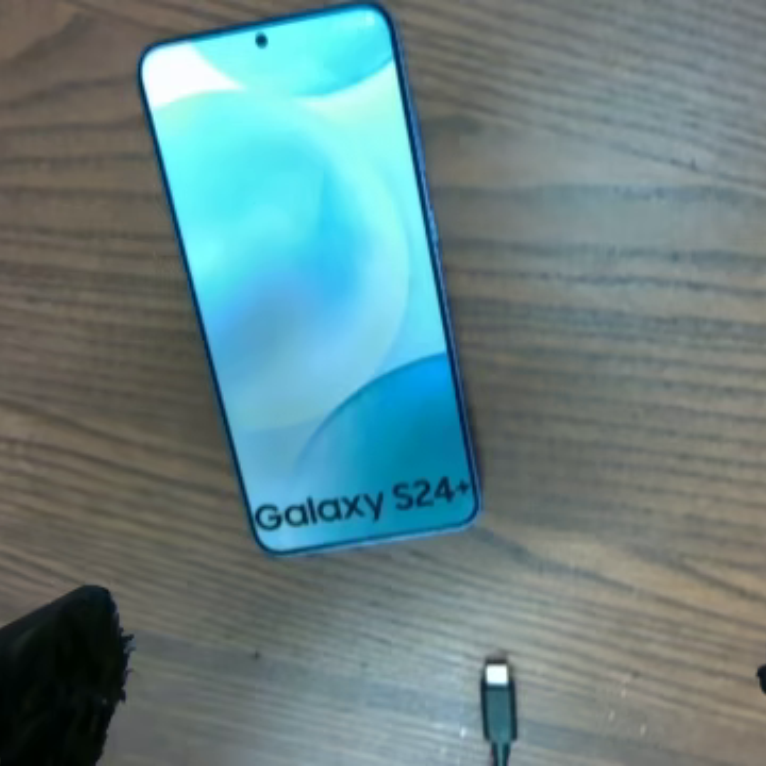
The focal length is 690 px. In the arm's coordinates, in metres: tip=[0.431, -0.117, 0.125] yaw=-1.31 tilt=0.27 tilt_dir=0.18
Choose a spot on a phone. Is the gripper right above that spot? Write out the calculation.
Phone: at (277, 103)
Going straight down, the gripper lands at: (449, 422)
Error right in the image ≈ -0.050 m
Error up in the image ≈ 0.092 m
Image right, in the arm's axes = (cos(yaw), sin(yaw)) = (cos(-1.31), sin(-1.31)) = (0.258, -0.966)
Image up, in the arm's axes = (-sin(yaw), cos(yaw)) = (0.966, 0.258)
Move = error right × image right + error up × image up = -0.050 × (0.258, -0.966) + 0.092 × (0.966, 0.258) = (0.076, 0.072) m
New position = tip + move = (0.431, -0.117) + (0.076, 0.072) = (0.507, -0.045) m
Length of the move = √(0.076² + 0.072²) = 0.105 m
Lined up (within 0.02 m)? 0.105 ≥ 0.02, so no
